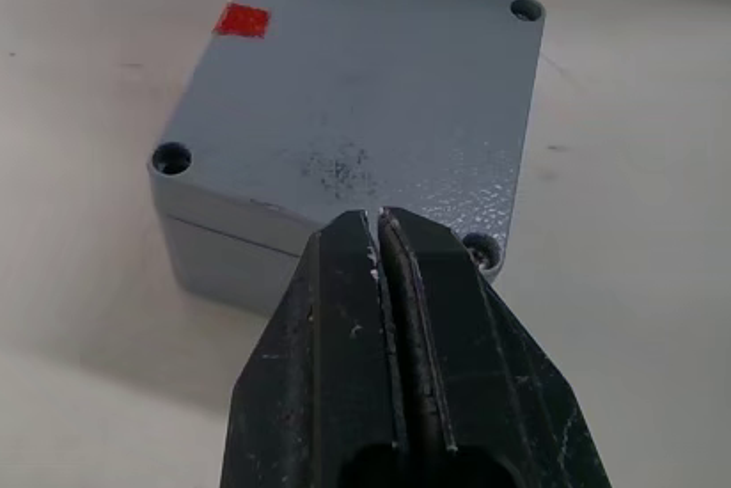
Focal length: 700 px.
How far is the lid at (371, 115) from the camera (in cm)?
14.5
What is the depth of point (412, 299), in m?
0.072
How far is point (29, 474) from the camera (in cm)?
15.3
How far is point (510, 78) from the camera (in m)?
0.154
